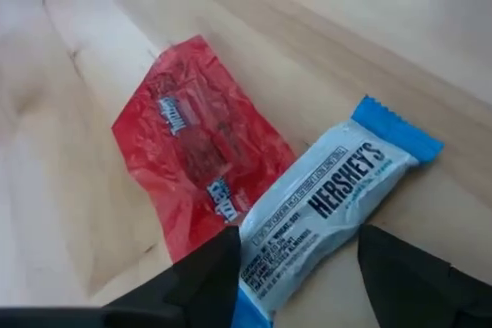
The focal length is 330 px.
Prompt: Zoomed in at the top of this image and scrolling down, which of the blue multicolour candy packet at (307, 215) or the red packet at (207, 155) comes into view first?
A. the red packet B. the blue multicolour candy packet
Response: A

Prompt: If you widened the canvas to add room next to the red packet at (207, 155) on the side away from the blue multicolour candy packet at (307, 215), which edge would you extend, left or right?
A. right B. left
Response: B

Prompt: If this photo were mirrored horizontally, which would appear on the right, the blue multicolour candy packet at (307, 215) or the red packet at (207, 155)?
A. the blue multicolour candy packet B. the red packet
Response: B

